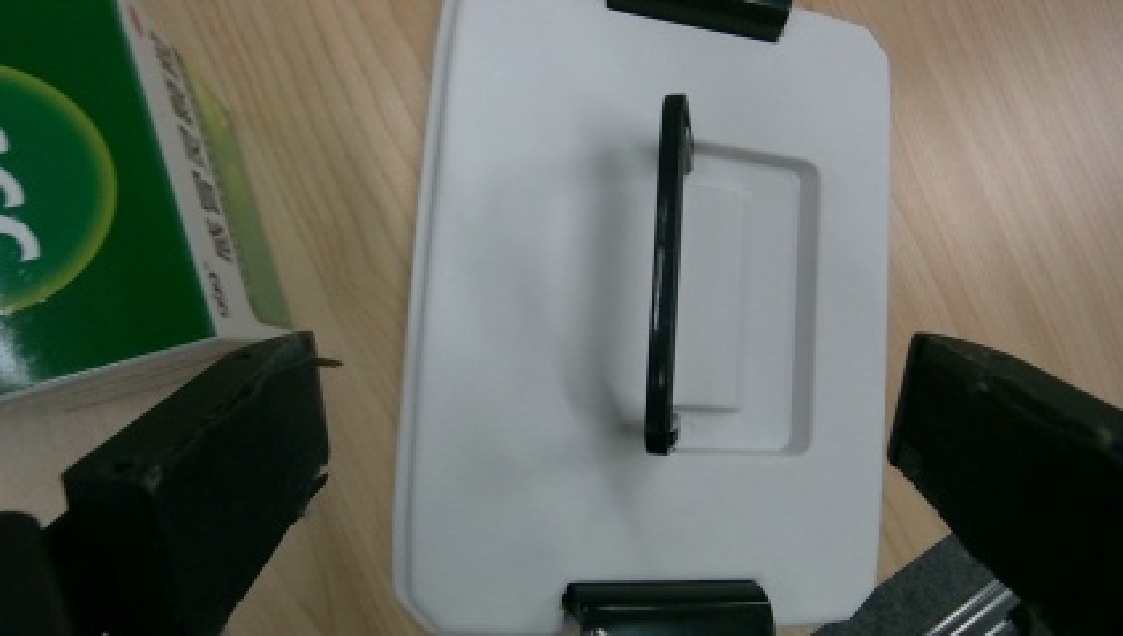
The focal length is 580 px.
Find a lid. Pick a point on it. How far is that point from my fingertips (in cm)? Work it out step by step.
Where the fingertips would meet: at (605, 351), depth ≈ 11.2 cm
Lid: at (531, 329), depth ≈ 18.8 cm
Forward = object depth − fingertip depth = 18.8 − 11.2 = 7.6 cm
Right of the fingertips ≈ -1.8 cm
Down from the fingertips ≈ -0.2 cm
Straight-line distance = √(forward² + right² + down²) = √(7.6² + (-1.8)² + (-0.2)²) = 7.8 cm
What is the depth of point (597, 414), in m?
0.19
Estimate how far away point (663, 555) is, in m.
0.19
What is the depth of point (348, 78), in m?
0.21
